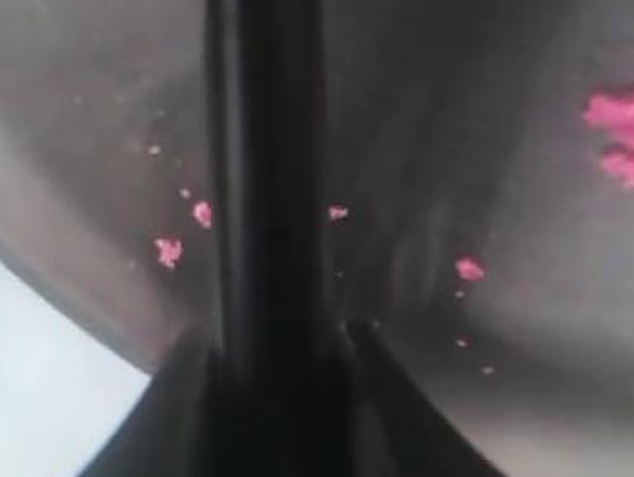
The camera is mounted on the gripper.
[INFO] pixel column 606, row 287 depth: 4.9 in
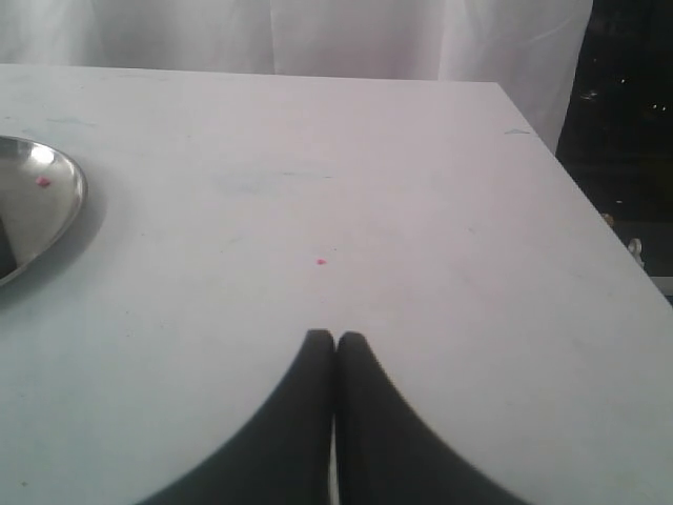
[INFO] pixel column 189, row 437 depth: 11.1 in
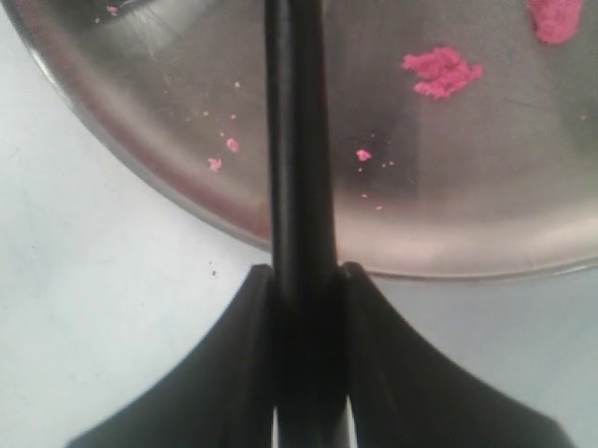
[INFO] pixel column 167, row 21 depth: 5.5 in
